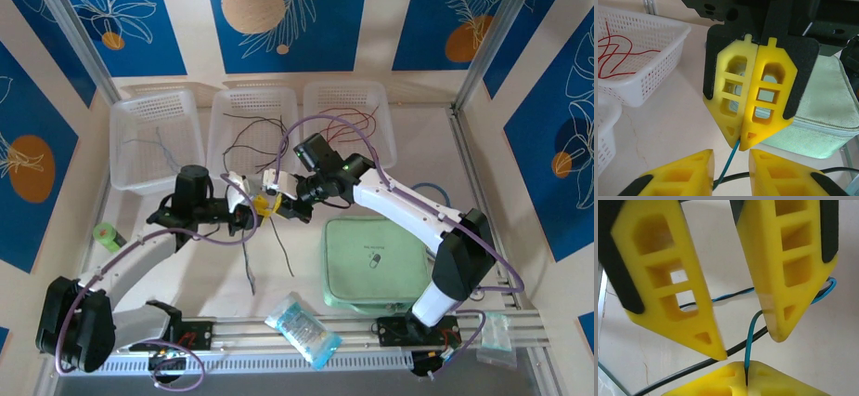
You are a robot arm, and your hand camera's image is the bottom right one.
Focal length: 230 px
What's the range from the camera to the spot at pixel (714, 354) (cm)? About 8.3 cm.
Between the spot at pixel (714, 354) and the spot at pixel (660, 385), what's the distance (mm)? About 226 mm.
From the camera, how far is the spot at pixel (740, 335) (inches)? About 11.1 in.
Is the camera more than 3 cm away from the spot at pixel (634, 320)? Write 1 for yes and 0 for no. 1
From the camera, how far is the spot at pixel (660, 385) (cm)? About 27.9 cm.
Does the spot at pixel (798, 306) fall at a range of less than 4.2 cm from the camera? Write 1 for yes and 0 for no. 0
